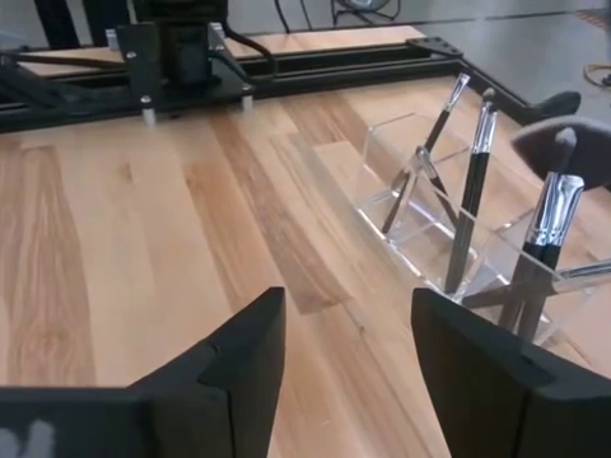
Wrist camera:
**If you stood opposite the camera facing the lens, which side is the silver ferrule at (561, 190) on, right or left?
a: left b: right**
a

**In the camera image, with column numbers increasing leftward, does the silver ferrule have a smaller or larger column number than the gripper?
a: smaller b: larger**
a

